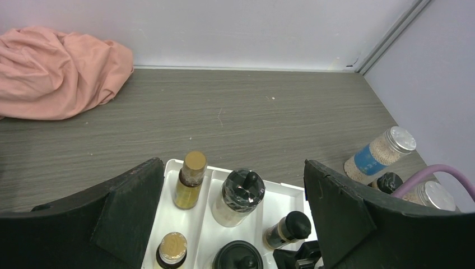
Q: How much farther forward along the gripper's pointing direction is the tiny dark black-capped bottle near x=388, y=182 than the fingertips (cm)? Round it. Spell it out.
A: Fourteen centimetres
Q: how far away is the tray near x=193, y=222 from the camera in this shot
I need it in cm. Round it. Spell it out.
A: Forty-two centimetres
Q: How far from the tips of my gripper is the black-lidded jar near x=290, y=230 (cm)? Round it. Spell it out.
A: Twenty-five centimetres
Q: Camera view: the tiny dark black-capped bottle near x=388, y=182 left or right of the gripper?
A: Right
